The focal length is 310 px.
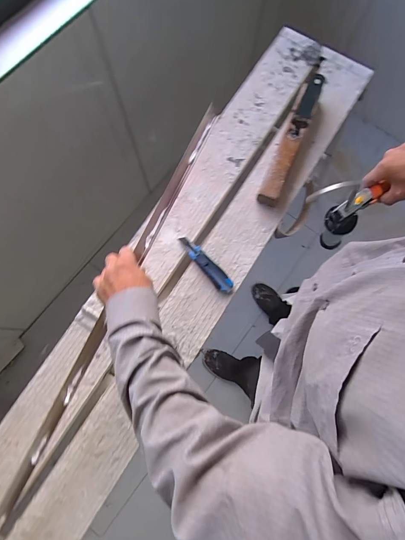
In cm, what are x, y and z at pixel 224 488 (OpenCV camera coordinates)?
(1.8, 18.0, 26.3)

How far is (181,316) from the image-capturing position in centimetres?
68.2

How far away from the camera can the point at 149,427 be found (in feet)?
1.121

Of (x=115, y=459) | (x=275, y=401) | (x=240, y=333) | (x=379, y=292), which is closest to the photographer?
(x=379, y=292)

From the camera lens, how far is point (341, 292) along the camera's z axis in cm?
30.9

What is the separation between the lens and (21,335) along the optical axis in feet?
4.560

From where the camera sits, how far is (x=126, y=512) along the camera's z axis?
130.9 cm

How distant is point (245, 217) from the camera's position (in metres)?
0.720

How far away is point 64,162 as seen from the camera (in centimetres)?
125.2

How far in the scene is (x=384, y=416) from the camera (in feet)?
0.608

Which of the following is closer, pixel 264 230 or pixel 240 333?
pixel 264 230

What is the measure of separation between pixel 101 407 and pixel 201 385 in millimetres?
785

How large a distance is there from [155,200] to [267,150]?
0.958m

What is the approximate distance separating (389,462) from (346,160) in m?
1.705

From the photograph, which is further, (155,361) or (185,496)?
(155,361)

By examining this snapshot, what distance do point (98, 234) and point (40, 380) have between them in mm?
1032

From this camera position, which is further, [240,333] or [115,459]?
[240,333]

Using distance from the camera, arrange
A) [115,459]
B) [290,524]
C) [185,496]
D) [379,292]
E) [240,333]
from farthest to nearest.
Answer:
1. [240,333]
2. [115,459]
3. [185,496]
4. [379,292]
5. [290,524]

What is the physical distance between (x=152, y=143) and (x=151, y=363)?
1.139 m

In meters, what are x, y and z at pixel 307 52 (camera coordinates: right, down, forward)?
(0.271, -0.566, 0.795)

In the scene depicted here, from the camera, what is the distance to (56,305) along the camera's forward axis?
1.384 metres

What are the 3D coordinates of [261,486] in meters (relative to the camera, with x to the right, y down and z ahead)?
(0.045, 0.164, 0.241)

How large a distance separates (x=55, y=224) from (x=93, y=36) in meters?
0.859
